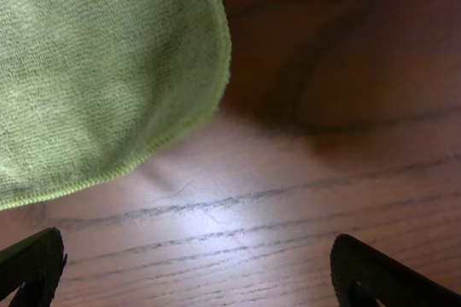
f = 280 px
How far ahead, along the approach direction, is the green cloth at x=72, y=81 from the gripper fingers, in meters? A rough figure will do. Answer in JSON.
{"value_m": 0.05}
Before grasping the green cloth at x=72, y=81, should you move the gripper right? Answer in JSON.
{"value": false}
